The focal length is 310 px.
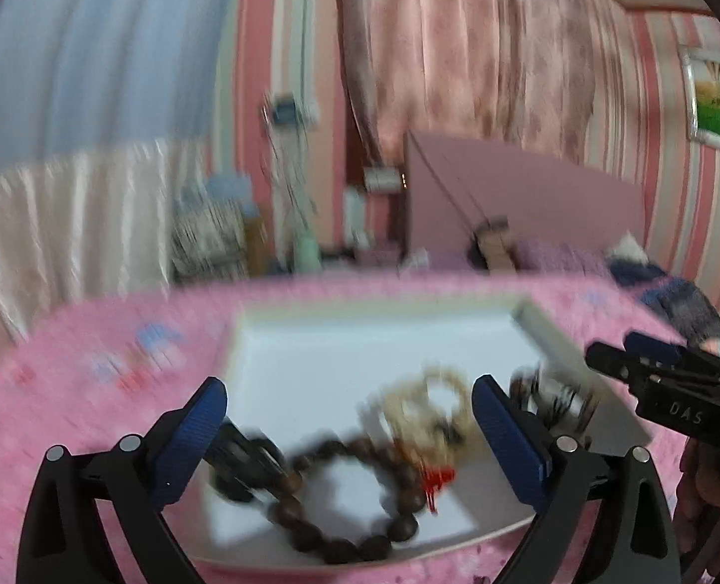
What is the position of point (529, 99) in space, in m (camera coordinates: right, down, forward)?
(0.838, -0.939, 1.117)

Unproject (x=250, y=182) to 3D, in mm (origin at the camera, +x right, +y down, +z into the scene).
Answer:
(-426, -431, 1100)

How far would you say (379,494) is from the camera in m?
0.162

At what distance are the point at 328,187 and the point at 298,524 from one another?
1183 mm

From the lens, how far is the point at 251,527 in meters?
0.133

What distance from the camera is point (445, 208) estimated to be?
46.28 inches

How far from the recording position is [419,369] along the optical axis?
0.888 ft

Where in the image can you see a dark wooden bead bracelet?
(348,501)

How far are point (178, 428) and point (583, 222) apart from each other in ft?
6.133

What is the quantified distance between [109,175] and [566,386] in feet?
2.473

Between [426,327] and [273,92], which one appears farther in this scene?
[273,92]

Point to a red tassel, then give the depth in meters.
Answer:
[435,481], 0.157 meters

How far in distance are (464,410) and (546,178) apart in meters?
1.504

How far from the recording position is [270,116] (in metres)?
0.996

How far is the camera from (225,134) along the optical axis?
99.7 centimetres

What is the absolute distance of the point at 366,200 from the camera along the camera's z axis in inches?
48.47

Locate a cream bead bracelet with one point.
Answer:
(428, 401)

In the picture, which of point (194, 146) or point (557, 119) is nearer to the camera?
point (194, 146)

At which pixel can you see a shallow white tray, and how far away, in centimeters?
[328,346], 29.3 centimeters

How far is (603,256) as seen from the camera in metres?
1.425

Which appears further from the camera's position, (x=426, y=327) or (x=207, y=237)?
(x=207, y=237)
